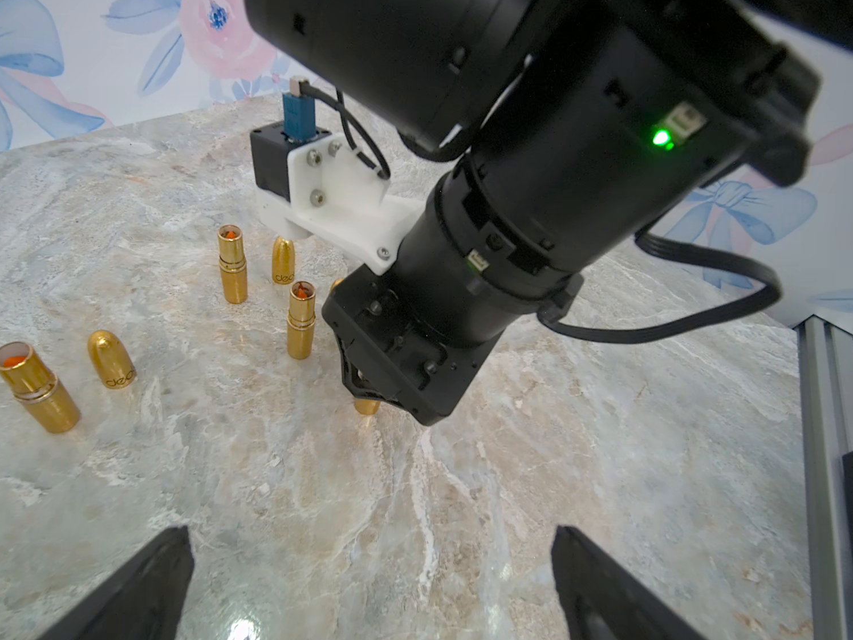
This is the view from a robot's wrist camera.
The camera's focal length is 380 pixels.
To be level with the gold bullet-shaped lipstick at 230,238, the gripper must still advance 20.0 centimetres.
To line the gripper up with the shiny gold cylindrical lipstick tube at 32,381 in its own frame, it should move 17.0 centimetres to the left and 2.3 centimetres down.
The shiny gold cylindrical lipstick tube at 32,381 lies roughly 19.8 centimetres from the fingertips.
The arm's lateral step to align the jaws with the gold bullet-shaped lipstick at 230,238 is 9.9 centimetres to the left.
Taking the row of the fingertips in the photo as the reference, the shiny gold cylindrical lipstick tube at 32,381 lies above it.
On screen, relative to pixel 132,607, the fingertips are higher.
